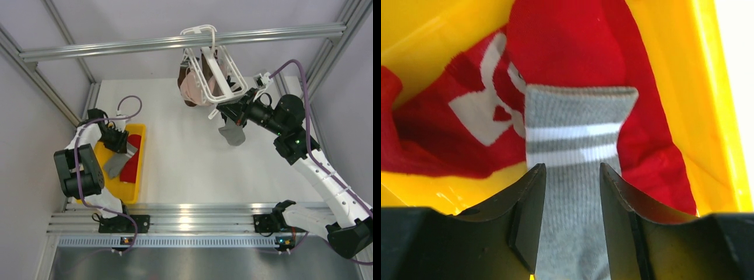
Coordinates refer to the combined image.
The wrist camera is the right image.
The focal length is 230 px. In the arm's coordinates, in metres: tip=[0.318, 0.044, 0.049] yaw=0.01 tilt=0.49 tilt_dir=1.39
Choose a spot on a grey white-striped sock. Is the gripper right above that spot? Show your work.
Grey white-striped sock: at (576, 146)
Going straight down, the gripper lands at: (571, 165)
Gap right in the picture ≈ 0.004 m
Gap up in the picture ≈ 0.013 m
Picture right, in the arm's axes = (cos(yaw), sin(yaw)) = (cos(0.01), sin(0.01)) = (1.000, 0.010)
Picture up, in the arm's axes = (-sin(yaw), cos(yaw)) = (-0.010, 1.000)
Move = gap right · picture right + gap up · picture up = 0.004 · (1.000, 0.010) + 0.013 · (-0.010, 1.000) = (0.004, 0.013) m
New position = tip + move = (0.318, 0.044) + (0.004, 0.013) = (0.322, 0.057) m
Length of the move = √(0.004² + 0.013²) = 0.014 m
Lined up (within 0.02 m)? 0.014 < 0.02, so yes
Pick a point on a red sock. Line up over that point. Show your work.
Red sock: at (567, 46)
Going straight down, the gripper lands at: (571, 165)
Gap right in the picture ≈ 0.000 m
Gap up in the picture ≈ 0.075 m
Picture right, in the arm's axes = (cos(yaw), sin(yaw)) = (cos(0.01), sin(0.01)) = (1.000, 0.010)
Picture up, in the arm's axes = (-sin(yaw), cos(yaw)) = (-0.010, 1.000)
Move = gap right · picture right + gap up · picture up = 0.000 · (1.000, 0.010) + 0.075 · (-0.010, 1.000) = (-0.001, 0.075) m
New position = tip + move = (0.318, 0.044) + (-0.001, 0.075) = (0.317, 0.119) m
Length of the move = √((-0.001)² + 0.075²) = 0.075 m
Lined up before moving (within 0.02 m)? 0.075 ≥ 0.02, so no
